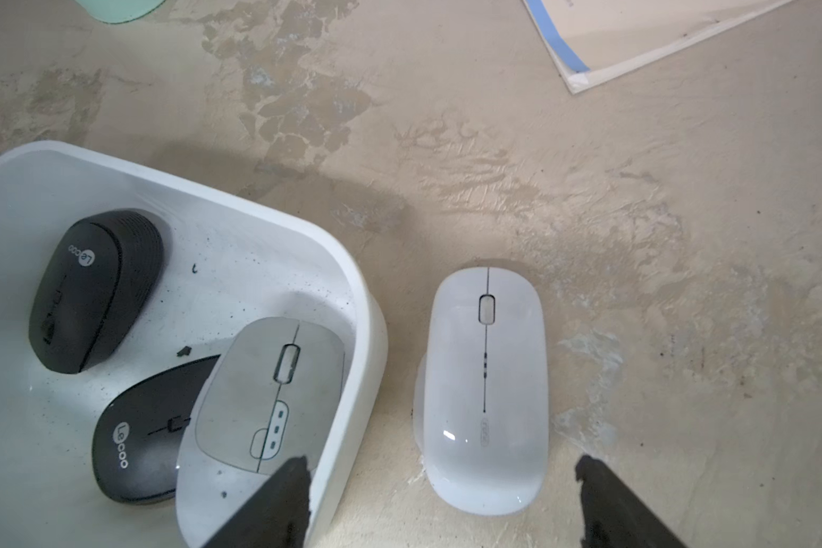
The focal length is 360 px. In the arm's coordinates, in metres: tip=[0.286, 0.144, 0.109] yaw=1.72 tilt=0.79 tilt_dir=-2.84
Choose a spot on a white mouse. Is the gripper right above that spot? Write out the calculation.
White mouse: pixel (483, 373)
Going straight down, the gripper lands at: (466, 453)
Error right in the image ≈ 0.008 m
Error up in the image ≈ 0.031 m
Image right, in the arm's axes = (cos(yaw), sin(yaw)) = (cos(1.72), sin(1.72)) = (-0.149, 0.989)
Image up, in the arm's axes = (-sin(yaw), cos(yaw)) = (-0.989, -0.149)
Move = error right * image right + error up * image up = 0.008 * (-0.149, 0.989) + 0.031 * (-0.989, -0.149) = (-0.032, 0.003) m
Goal = tip + move = (0.286, 0.144) + (-0.032, 0.003) = (0.254, 0.147) m
Distance to move = sqrt((-0.032)^2 + 0.003^2) = 0.032 m
Lined up (within 0.02 m)? 0.032 >= 0.02, so no
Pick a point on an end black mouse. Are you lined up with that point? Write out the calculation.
End black mouse: pixel (103, 269)
Going straight down, the gripper lands at: (466, 453)
Error right in the image ≈ -0.210 m
Error up in the image ≈ 0.085 m
Image right, in the arm's axes = (cos(yaw), sin(yaw)) = (cos(1.72), sin(1.72)) = (-0.149, 0.989)
Image up, in the arm's axes = (-sin(yaw), cos(yaw)) = (-0.989, -0.149)
Move = error right * image right + error up * image up = -0.210 * (-0.149, 0.989) + 0.085 * (-0.989, -0.149) = (-0.053, -0.220) m
Goal = tip + move = (0.286, 0.144) + (-0.053, -0.220) = (0.233, -0.076) m
Distance to move = sqrt((-0.053)^2 + (-0.220)^2) = 0.226 m
Lined up (within 0.02 m)? 0.226 >= 0.02, so no
